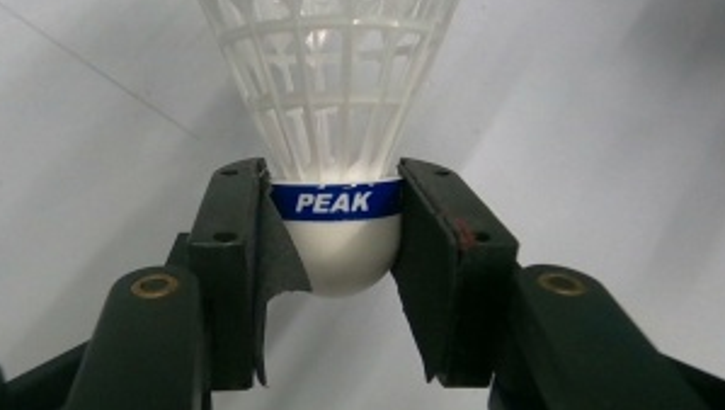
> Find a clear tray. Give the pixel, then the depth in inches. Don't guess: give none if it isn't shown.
none
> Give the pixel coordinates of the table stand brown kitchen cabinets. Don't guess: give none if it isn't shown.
none
